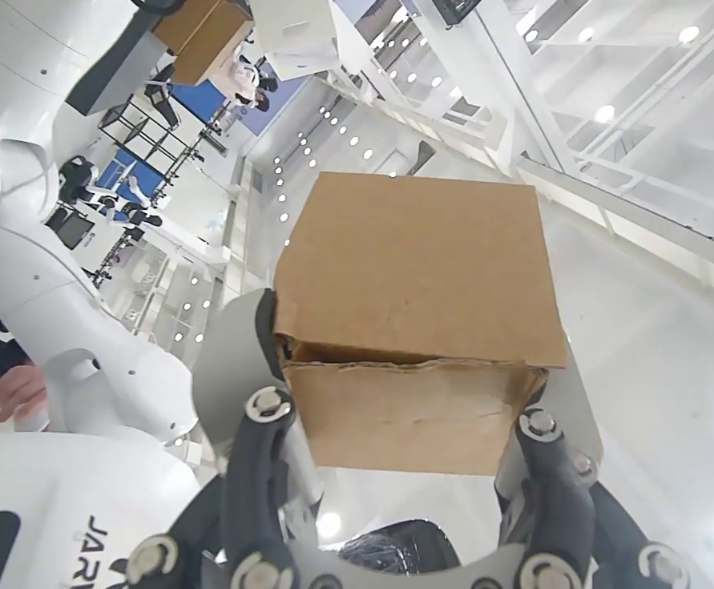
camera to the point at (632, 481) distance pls ~426.7 cm
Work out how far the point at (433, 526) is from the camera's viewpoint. ~39.4 cm
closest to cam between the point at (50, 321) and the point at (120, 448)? the point at (120, 448)
